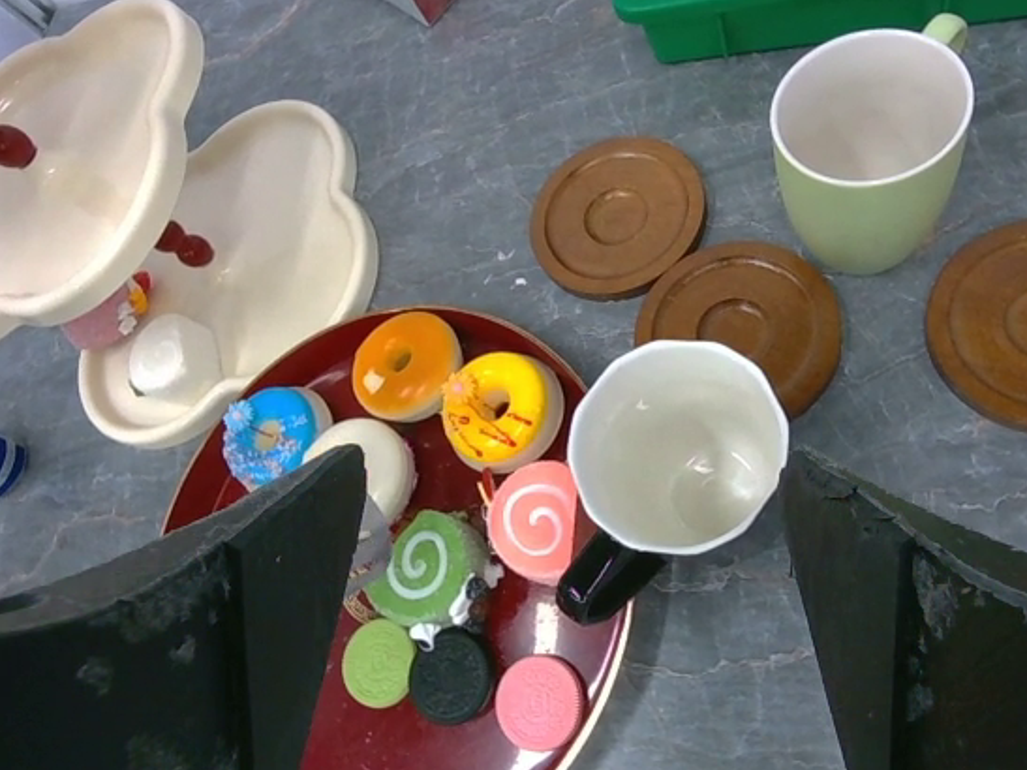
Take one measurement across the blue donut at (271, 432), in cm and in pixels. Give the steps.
Real size ≈ 6.3 cm
Edges: (223, 455), (316, 411)
Size in the image = √((316 - 223)² + (455 - 411)²) = 103 px
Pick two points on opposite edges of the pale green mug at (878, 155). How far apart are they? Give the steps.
Real size ≈ 11.1 cm
Edges: (863, 33), (892, 266)
Size in the image = √((892 - 863)² + (266 - 33)²) = 235 px
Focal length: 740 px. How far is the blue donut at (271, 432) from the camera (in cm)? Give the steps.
Distance from the camera = focal length × real size / size in the image = 740 × 6.3 / 103 = 45.3 cm
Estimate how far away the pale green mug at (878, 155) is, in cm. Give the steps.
Distance from the camera = focal length × real size / size in the image = 740 × 11.1 / 235 = 35.0 cm
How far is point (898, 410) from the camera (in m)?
0.36
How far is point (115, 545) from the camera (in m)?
0.49
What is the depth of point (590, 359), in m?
0.43
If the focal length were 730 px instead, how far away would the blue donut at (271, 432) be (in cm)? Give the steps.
Distance from the camera = focal length × real size / size in the image = 730 × 6.3 / 103 = 44.7 cm
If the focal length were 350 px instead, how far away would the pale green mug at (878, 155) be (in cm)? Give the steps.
Distance from the camera = focal length × real size / size in the image = 350 × 11.1 / 235 = 16.5 cm
